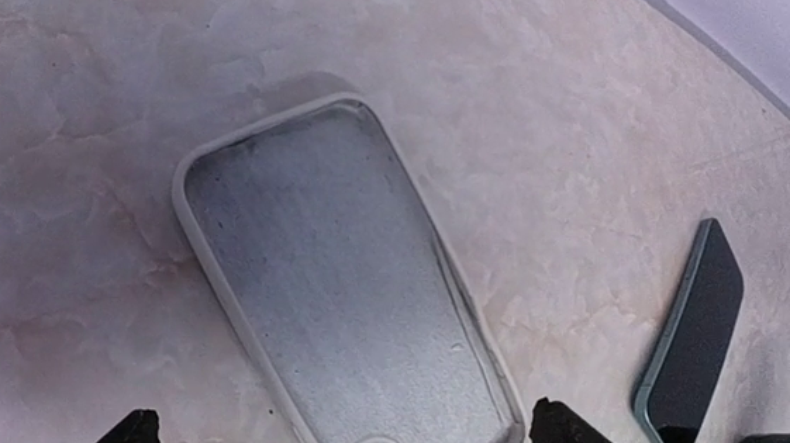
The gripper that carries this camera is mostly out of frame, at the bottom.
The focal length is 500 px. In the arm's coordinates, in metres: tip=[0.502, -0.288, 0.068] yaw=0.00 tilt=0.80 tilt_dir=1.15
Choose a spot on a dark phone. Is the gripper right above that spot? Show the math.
Dark phone: pixel (672, 397)
Going straight down, the gripper lands at: (275, 397)
Gap right in the picture ≈ 0.203 m
Gap up in the picture ≈ -0.030 m
Picture right, in the arm's axes = (cos(yaw), sin(yaw)) = (cos(0.00), sin(0.00)) = (1.000, 0.000)
Picture up, in the arm's axes = (-sin(yaw), cos(yaw)) = (0.000, 1.000)
Move = gap right × picture right + gap up × picture up = 0.203 × (1.000, 0.000) + (-0.030) × (0.000, 1.000) = (0.203, -0.030) m
Target = tip + move = (0.502, -0.288) + (0.203, -0.030) = (0.705, -0.318) m
Distance to move = √(0.203² + (-0.030)²) = 0.205 m
Lined up (within 0.02 m)? 0.205 ≥ 0.02, so no
